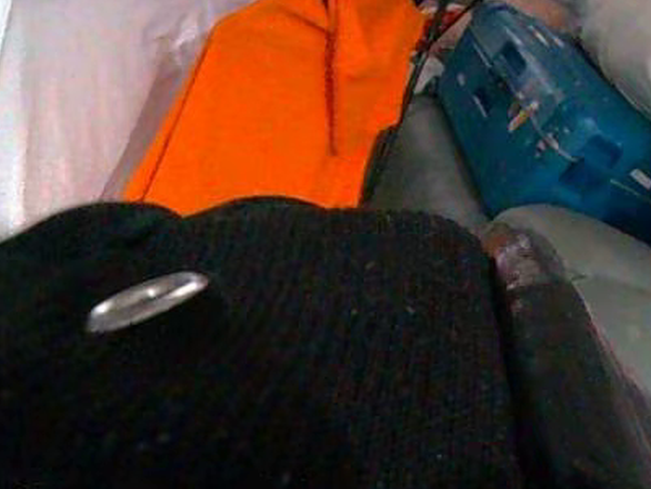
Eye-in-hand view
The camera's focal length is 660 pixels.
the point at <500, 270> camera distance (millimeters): 76
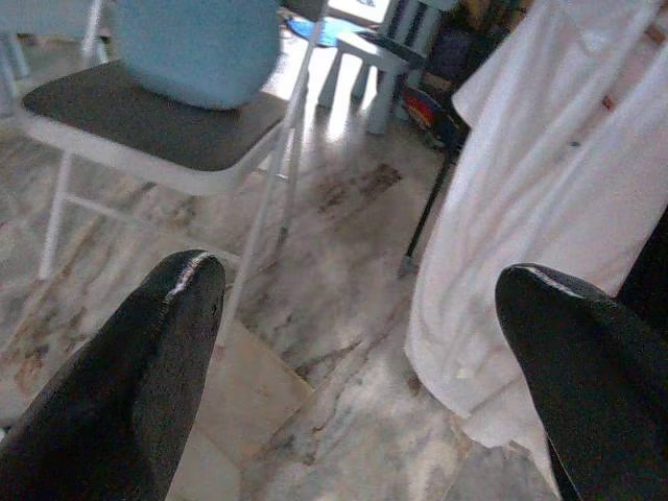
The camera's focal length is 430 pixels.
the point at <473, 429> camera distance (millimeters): 724
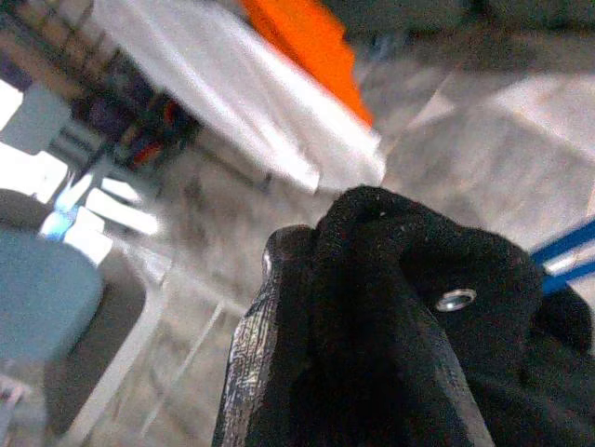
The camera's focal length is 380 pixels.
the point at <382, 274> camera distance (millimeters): 65
